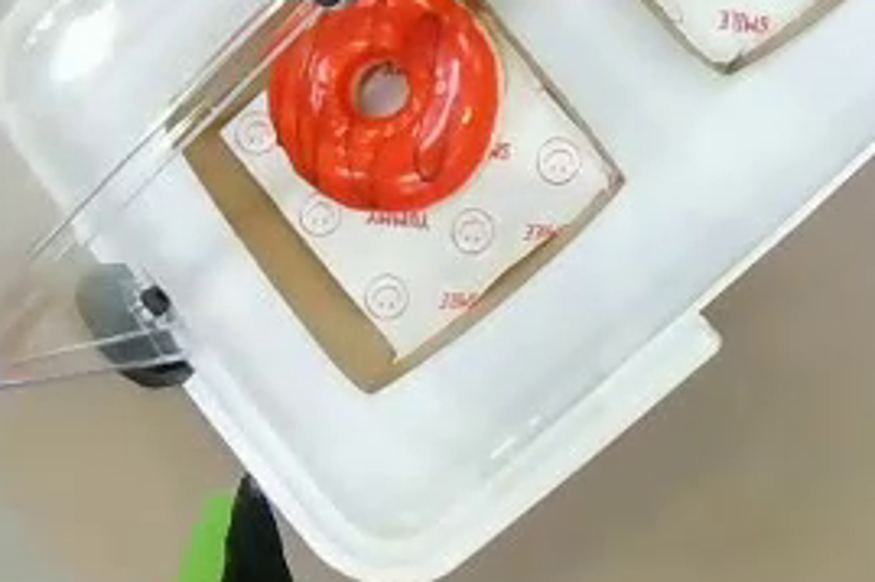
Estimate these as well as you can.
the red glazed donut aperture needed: 8.8 cm
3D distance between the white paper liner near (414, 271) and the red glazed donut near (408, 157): 5.5 cm
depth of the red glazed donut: 43.7 cm
